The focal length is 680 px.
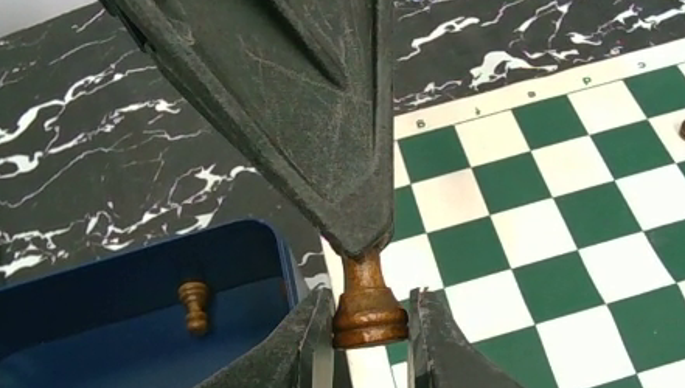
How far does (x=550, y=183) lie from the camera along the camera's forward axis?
0.377 metres

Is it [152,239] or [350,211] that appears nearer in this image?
[350,211]

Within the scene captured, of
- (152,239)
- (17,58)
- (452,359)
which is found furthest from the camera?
(17,58)

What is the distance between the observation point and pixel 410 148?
0.415 meters

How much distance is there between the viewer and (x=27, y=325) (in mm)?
365

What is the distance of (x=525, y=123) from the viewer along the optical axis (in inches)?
16.12

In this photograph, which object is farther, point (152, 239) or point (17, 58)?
point (17, 58)

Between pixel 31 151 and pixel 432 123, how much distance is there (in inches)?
10.99

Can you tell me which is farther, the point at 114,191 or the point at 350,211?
the point at 114,191

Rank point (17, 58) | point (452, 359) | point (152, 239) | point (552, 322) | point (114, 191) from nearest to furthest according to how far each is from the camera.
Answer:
point (452, 359) → point (552, 322) → point (152, 239) → point (114, 191) → point (17, 58)

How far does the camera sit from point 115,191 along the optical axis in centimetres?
44.7

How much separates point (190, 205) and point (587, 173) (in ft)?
0.786

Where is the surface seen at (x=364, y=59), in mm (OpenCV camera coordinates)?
(5, -28, 146)

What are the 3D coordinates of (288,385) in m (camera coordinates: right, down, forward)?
(-0.007, 0.026, 0.089)

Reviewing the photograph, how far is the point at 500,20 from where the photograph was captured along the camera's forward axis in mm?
475

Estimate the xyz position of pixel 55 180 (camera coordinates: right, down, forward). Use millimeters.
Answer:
(-189, -8, 466)

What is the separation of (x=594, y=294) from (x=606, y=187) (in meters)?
0.070

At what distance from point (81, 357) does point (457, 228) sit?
0.215 meters

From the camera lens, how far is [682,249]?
334mm

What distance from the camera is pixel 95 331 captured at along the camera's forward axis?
1.242ft

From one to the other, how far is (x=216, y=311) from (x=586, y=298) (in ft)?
0.641

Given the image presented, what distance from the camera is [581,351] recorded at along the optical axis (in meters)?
0.312

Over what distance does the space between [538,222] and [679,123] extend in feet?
0.365
